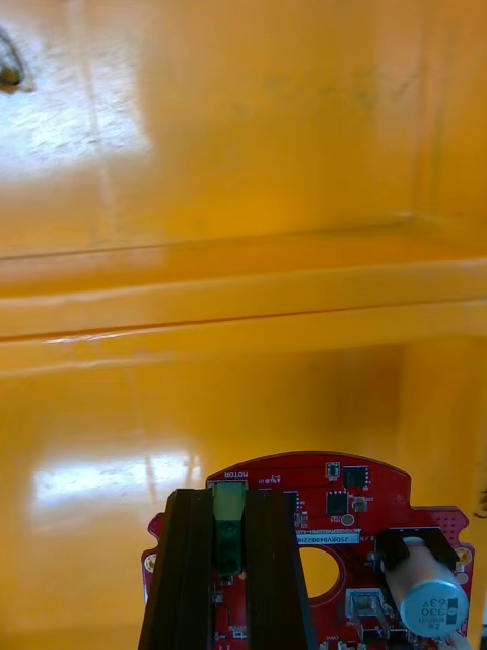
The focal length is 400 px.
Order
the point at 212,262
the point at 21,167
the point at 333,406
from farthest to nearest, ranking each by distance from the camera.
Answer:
the point at 333,406, the point at 21,167, the point at 212,262

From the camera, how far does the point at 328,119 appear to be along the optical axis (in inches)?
7.24

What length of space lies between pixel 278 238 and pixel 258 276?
66 millimetres

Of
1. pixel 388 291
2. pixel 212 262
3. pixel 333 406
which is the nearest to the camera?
pixel 388 291

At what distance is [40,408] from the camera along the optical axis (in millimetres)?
225

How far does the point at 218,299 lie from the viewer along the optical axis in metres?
0.142

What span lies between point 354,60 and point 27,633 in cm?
41.1

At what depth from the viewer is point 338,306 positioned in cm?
14.4

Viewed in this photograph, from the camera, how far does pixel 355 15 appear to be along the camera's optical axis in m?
0.171

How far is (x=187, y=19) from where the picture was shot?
16.9cm

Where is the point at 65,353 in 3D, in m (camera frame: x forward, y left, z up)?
(0.147, 0.062, -0.014)

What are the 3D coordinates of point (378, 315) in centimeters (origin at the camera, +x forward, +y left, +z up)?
(14.5, -5.3, 0.0)

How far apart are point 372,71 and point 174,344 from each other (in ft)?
0.495

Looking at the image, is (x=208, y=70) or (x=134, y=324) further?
(x=208, y=70)

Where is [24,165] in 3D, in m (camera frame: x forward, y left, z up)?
(0.185, 0.098, 0.070)

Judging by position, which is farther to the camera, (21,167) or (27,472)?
(27,472)

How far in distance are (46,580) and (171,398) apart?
0.548 ft

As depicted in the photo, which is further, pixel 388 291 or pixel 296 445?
pixel 296 445

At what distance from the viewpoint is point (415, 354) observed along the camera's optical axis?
220 millimetres

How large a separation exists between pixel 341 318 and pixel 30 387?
17.5 centimetres

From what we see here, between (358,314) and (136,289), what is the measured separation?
0.080 m

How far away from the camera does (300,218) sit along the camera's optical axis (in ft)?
0.649

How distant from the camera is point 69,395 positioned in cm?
22.3
